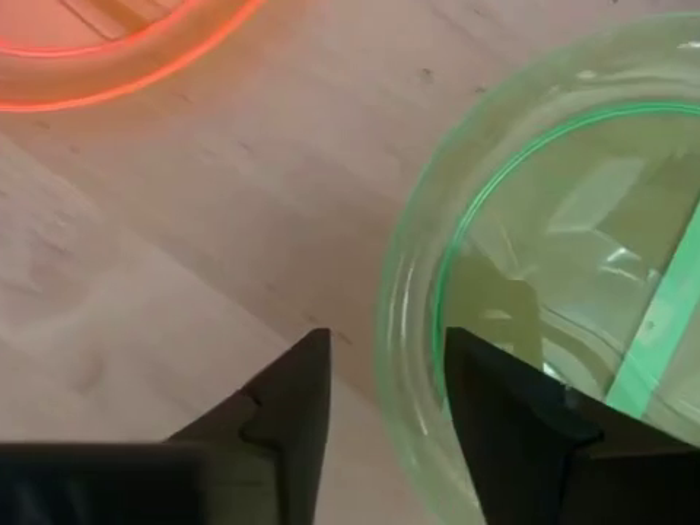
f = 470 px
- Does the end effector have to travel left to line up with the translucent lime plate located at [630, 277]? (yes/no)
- no
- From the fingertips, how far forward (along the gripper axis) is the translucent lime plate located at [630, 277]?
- 3.0 centimeters
